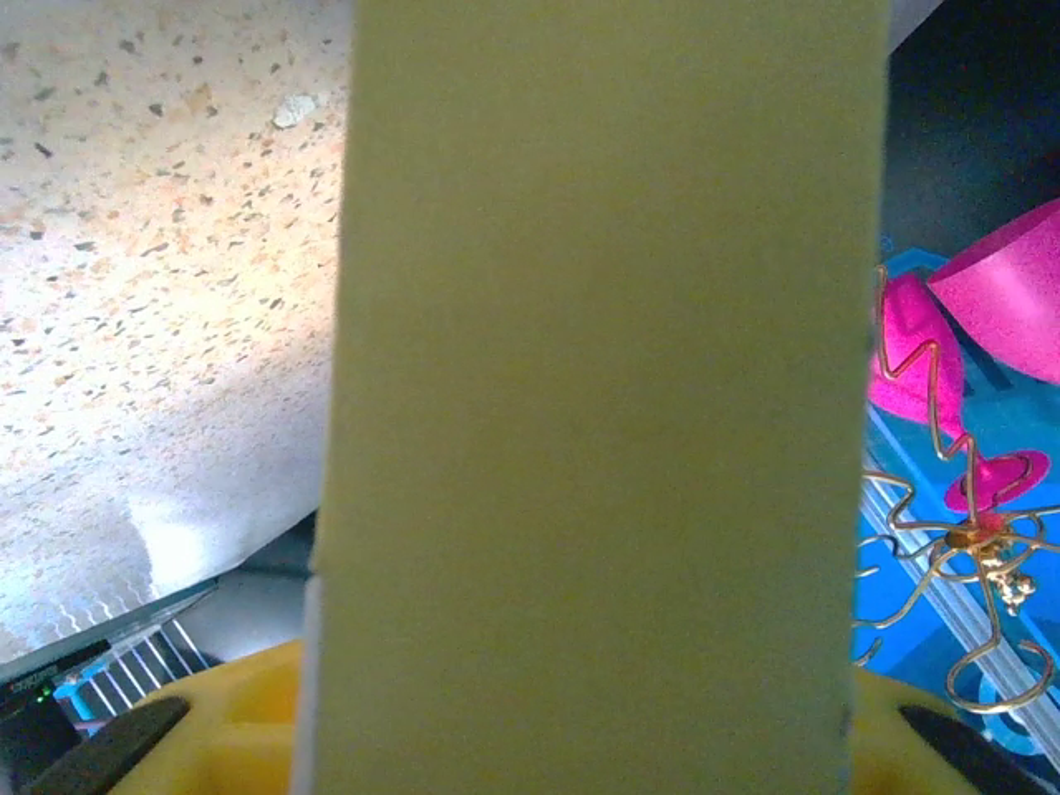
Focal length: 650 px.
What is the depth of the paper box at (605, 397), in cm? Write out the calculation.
Real span ≈ 3.9 cm
Endpoints: (333, 384), (864, 411)
Span in pixels = √((864 − 333)² + (411 − 384)²) = 532 px
Distance = focal length × real span / span in pixels = 650 × 3.9 / 532 = 4.8 cm
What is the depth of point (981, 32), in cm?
41.7
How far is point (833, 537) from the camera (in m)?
0.047
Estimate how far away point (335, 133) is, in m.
0.121
